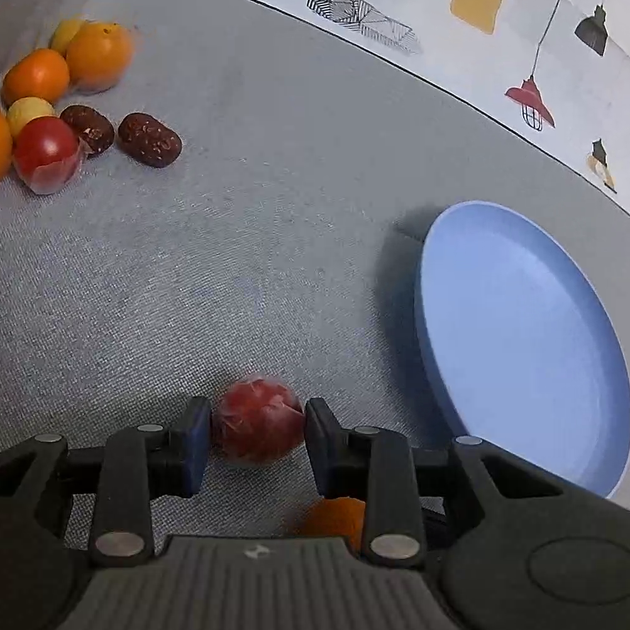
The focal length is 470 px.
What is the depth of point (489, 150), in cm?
36.1
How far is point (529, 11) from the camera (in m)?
0.40
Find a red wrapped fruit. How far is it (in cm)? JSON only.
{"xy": [257, 425], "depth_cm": 14.1}
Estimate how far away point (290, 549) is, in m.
0.06
